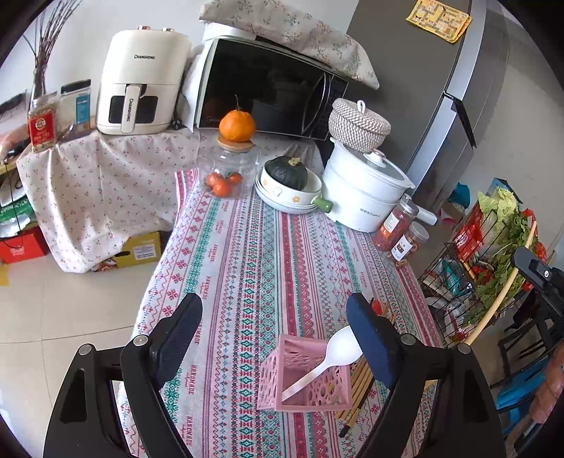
Query: What's the z-distance of the white spoon at (326,359) from the camera?
1) 266 millimeters
2) 181 millimeters
3) 123 millimeters
Result: 2
Query: Which lies at the greater depth: the spot at (257,385) or the spot at (186,103)?
1) the spot at (257,385)
2) the spot at (186,103)
Result: 2
Query: is the spot at (318,351) more distant from the lens than the spot at (286,129)
1) No
2) Yes
Result: 1
